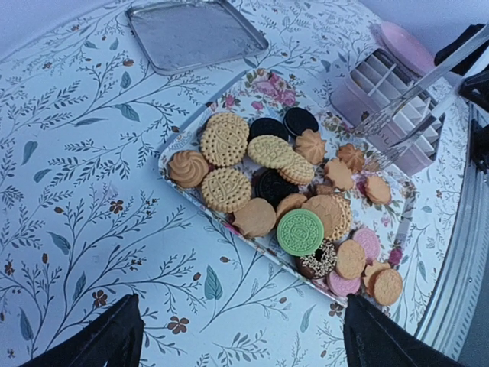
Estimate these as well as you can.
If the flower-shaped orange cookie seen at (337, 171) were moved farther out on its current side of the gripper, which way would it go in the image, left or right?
Right
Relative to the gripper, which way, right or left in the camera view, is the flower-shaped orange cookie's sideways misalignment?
Right
